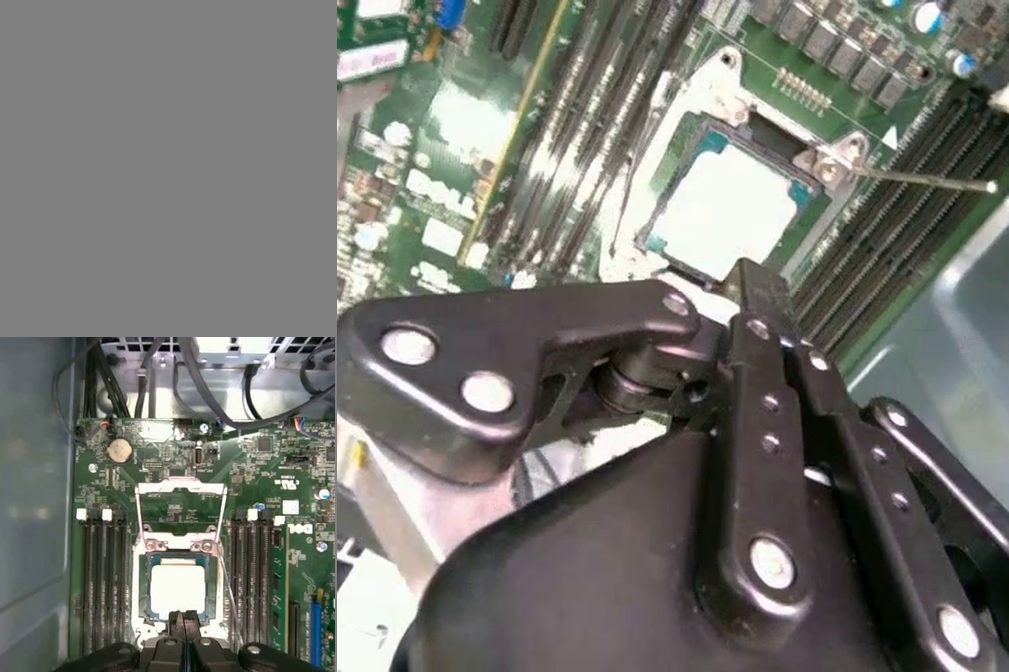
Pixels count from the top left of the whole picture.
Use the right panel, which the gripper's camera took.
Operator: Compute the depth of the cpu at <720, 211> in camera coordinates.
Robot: Around 8.3 in
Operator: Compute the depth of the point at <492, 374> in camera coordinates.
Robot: Around 2.9 in
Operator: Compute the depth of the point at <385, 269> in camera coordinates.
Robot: Around 9.5 in
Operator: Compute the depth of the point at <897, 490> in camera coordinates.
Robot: Around 3.3 in
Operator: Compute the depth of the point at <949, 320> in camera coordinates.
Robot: Around 8.4 in
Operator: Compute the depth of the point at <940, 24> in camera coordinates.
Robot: Around 7.0 in
